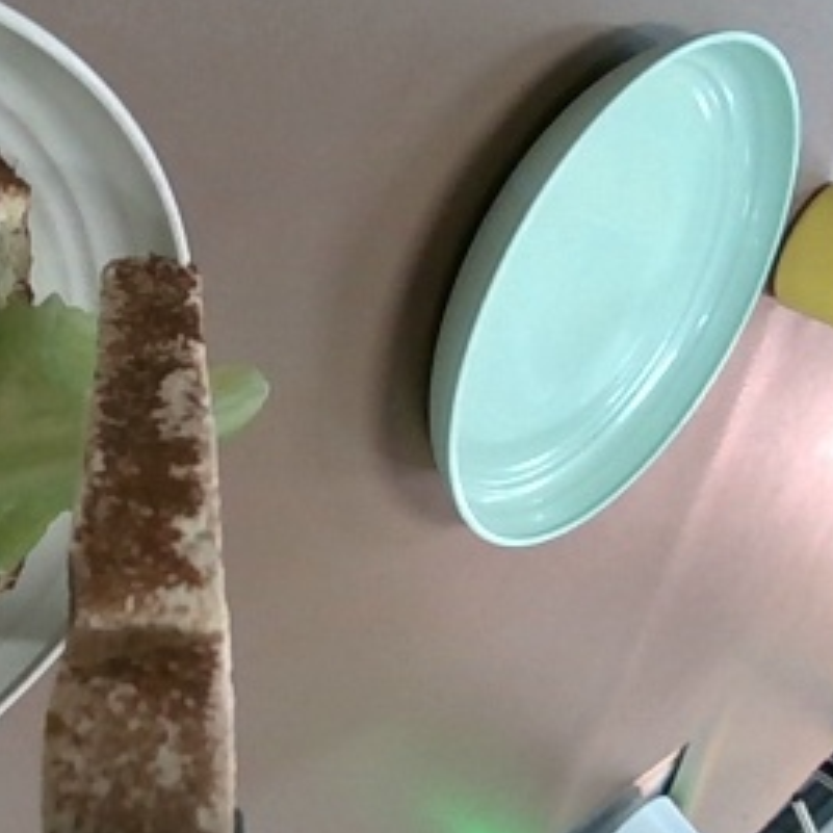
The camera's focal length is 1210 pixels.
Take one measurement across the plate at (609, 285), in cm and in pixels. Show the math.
Real size ≈ 19.4 cm
Edges: (474, 532), (743, 32)
Size in the image = √((743 - 474)² + (532 - 32)²) = 568 px
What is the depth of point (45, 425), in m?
0.239
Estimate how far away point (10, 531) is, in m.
0.248
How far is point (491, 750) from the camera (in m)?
0.630
